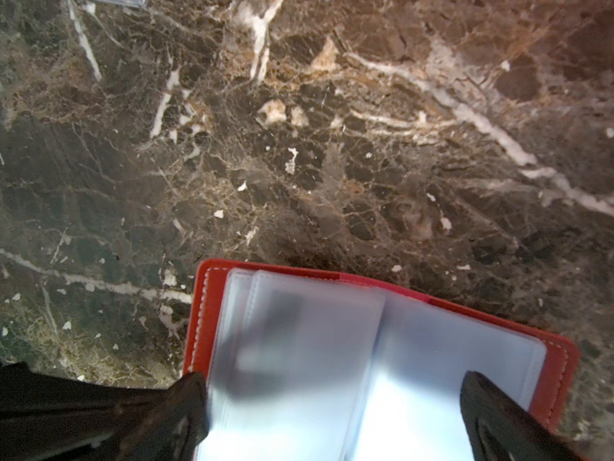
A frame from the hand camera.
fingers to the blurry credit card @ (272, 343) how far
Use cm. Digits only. 2.7
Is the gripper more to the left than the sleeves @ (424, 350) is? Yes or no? Yes
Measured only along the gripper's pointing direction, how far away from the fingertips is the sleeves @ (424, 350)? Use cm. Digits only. 1.6
